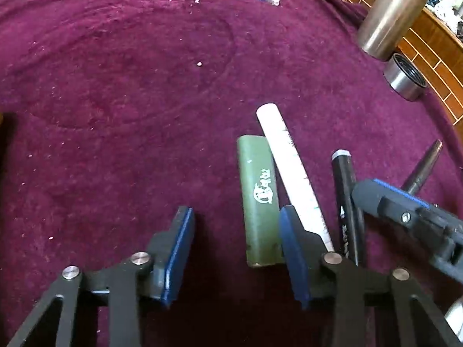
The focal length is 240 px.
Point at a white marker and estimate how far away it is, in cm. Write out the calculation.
Location: (288, 162)
Endpoints: (283, 183), (306, 174)
Size in the image = √((306 - 283)² + (183 - 174)²) = 25 px
Actual size ≈ 1.5 cm
Depth = focal length · actual size / size in the image = 240 · 1.5 / 25 = 14.4 cm
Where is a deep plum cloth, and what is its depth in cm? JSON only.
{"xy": [117, 130], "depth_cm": 14.8}
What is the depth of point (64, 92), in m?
0.154
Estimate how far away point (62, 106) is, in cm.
14.7
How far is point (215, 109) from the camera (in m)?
0.175
